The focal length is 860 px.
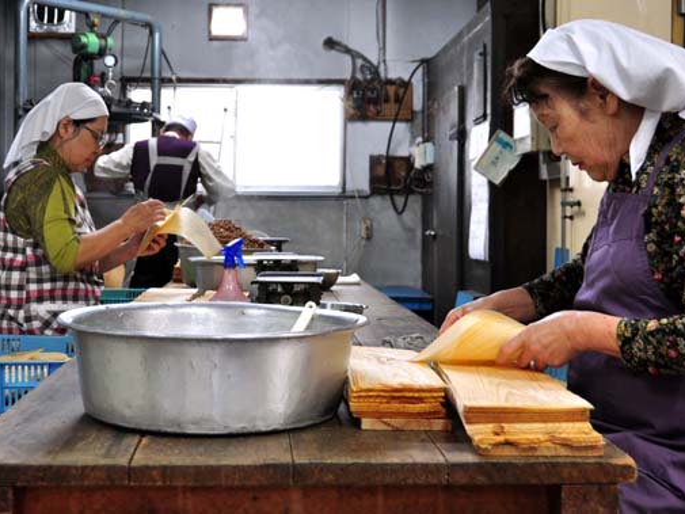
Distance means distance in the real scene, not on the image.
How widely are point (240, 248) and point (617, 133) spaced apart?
125 centimetres

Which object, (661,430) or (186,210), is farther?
(186,210)

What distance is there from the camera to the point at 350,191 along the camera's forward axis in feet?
25.1

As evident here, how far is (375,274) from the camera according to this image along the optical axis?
303 inches

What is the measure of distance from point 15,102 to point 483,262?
3.93m

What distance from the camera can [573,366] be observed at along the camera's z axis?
1.73 m

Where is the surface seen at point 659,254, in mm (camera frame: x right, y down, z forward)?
(549, -5, 1525)

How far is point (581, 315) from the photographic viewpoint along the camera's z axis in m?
1.45

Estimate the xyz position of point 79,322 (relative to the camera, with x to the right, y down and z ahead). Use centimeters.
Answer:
(-40, 10, 131)

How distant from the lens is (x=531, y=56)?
1.63 meters

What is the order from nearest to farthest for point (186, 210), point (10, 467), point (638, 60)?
point (10, 467) → point (638, 60) → point (186, 210)

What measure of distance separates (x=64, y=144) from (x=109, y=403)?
6.13ft

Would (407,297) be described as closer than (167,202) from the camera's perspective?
No

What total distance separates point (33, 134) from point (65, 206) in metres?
0.29

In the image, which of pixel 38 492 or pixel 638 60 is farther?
pixel 638 60

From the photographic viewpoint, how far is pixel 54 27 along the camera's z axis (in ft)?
23.9

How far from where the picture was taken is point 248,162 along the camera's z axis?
7558 mm

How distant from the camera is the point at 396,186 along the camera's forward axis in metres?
7.63

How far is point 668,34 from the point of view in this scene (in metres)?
3.54

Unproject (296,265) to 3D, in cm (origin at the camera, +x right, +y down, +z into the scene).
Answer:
(-16, 3, 305)

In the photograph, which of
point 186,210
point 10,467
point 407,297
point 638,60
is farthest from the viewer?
point 407,297

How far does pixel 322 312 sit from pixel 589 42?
0.69 m

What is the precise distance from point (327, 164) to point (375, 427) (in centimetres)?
650
